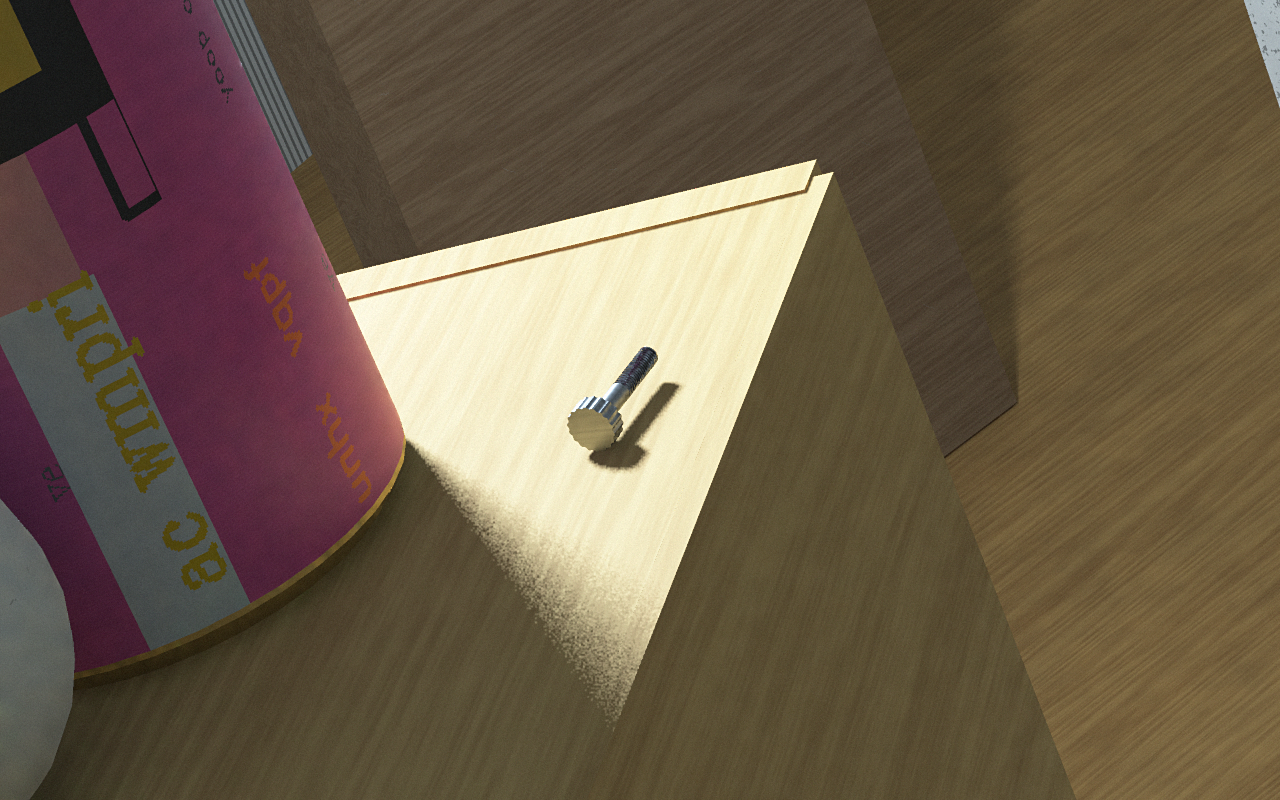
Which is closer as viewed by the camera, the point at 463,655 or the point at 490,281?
the point at 463,655

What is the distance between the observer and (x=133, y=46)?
0.548 metres

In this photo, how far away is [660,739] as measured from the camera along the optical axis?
1.732 ft

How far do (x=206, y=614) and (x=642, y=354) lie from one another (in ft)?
0.236

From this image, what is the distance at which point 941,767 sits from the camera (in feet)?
2.054

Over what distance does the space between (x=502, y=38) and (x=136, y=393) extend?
107.32 inches

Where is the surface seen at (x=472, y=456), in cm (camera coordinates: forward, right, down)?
(59.6, -2.3, 0.8)

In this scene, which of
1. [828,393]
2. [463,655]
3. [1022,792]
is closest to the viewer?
[463,655]

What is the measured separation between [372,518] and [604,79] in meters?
2.756

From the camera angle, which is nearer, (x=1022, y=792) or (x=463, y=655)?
(x=463, y=655)

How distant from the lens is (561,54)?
3.301 m

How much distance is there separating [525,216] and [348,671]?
2.757 meters

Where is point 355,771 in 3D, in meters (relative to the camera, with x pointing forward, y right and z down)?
(0.530, -0.035, 0.046)

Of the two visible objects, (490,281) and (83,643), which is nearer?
(83,643)

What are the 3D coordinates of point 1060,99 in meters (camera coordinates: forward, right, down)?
(4.152, 0.408, -0.291)

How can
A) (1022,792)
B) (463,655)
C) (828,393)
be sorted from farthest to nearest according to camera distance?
(1022,792), (828,393), (463,655)

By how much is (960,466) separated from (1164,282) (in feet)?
0.960

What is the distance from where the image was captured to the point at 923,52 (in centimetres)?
438.1

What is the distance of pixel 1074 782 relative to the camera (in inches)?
121.60

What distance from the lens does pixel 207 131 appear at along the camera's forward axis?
559 mm

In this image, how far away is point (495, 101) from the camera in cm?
327.2

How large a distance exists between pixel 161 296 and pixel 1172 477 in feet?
9.556

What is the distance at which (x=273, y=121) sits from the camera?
472.5 centimetres
